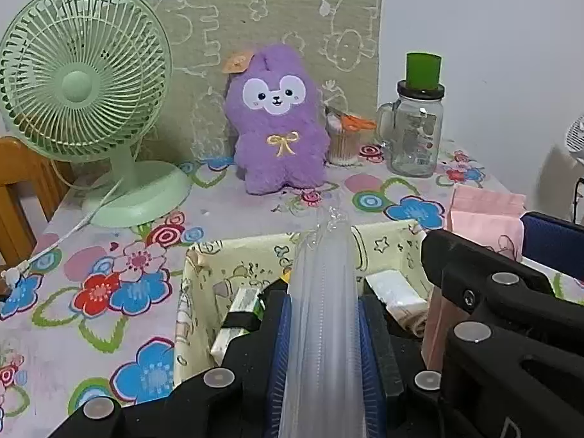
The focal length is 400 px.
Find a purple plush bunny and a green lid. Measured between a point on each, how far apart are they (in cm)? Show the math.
Purple plush bunny: pixel (273, 101), depth ≈ 53.8 cm
Green lid: pixel (422, 67), depth ≈ 52.3 cm
Gap across the image ≈ 21.7 cm
Depth gap = 53.8 - 52.3 = 1.5 cm
Distance = √(gap across the image² + depth gap²) = √(21.7² + 1.5²) = 21.8 cm
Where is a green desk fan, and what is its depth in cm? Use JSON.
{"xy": [84, 58], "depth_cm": 33.8}
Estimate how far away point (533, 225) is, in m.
0.137
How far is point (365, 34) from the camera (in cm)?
60.8
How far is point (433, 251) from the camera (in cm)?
12.5
